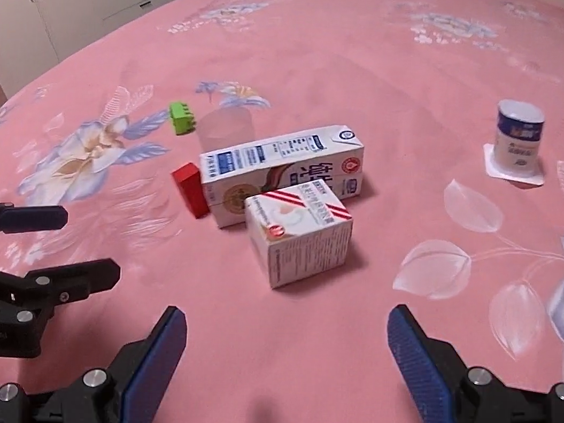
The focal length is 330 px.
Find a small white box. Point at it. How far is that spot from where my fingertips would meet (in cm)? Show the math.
Where the fingertips would meet: pixel (288, 319), depth: about 12.9 cm
Small white box: pixel (300, 237), depth: about 18.5 cm
Ahead = object depth - fingertip depth = 18.5 - 12.9 = 5.6 cm
Right of the fingertips: about 0.7 cm
Down from the fingertips: about -3.2 cm
Total distance = sqrt(ahead^2 + right^2 + down^2) = sqrt(5.6^2 + 0.7^2 + (-3.2)^2) = 6.5 cm
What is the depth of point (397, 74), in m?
0.397
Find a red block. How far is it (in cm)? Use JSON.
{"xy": [190, 189], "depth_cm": 24.8}
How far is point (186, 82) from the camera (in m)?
0.432
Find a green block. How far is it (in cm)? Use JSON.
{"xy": [182, 118], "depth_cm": 33.5}
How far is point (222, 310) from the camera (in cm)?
20.2
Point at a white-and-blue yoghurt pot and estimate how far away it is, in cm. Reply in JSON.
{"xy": [519, 143], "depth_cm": 23.0}
